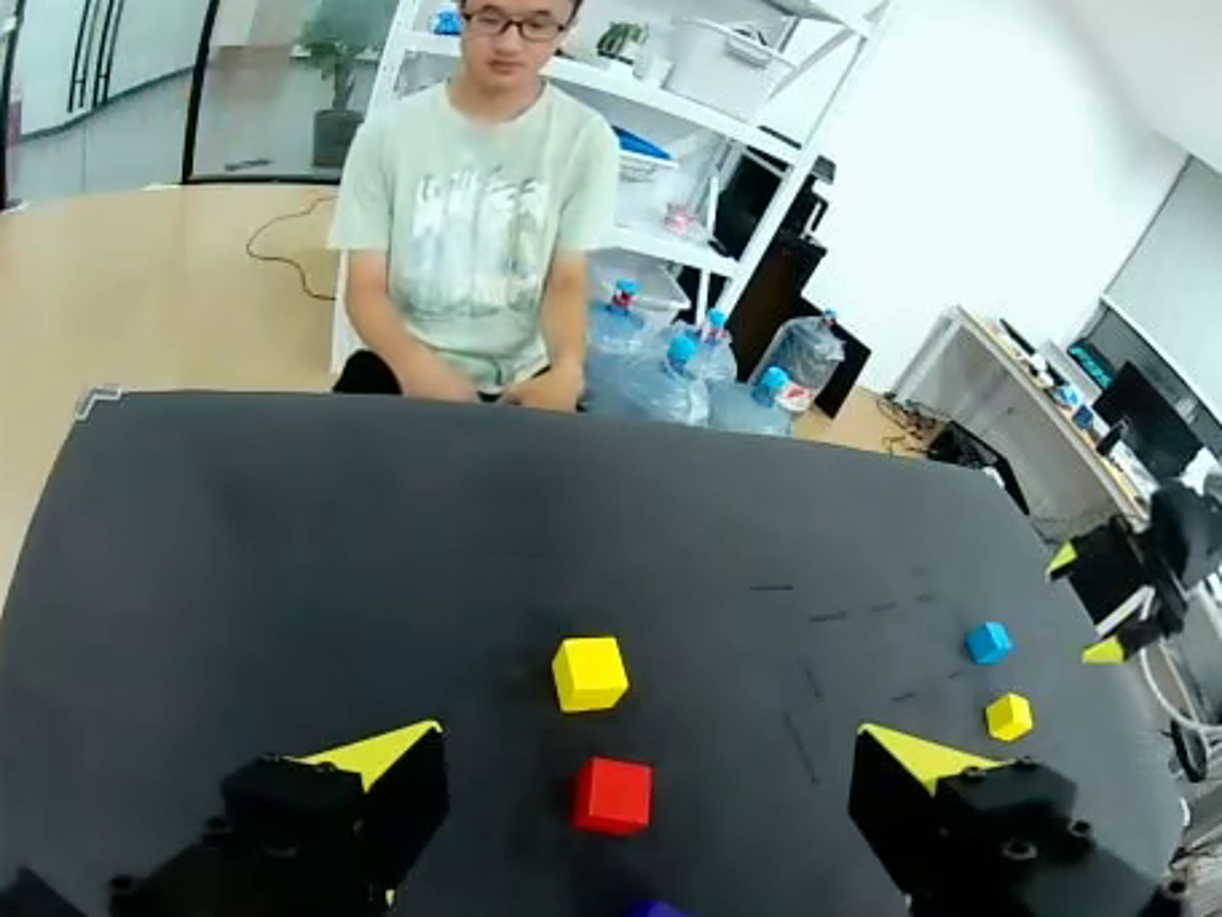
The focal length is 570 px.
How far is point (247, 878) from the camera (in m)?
0.047
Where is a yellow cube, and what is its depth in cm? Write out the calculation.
Pixel: (588, 668)
Endpoints: (587, 640), (592, 710)
Apparent span = √((592 − 587)² + (710 − 640)²) = 70 px
Actual span ≈ 3.8 cm
Distance from the camera = focal length × actual span / apparent span = 570 × 3.8 / 70 = 30.9 cm
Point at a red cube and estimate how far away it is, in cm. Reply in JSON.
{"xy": [612, 789], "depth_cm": 24.7}
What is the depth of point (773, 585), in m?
0.430
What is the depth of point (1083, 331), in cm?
263.4
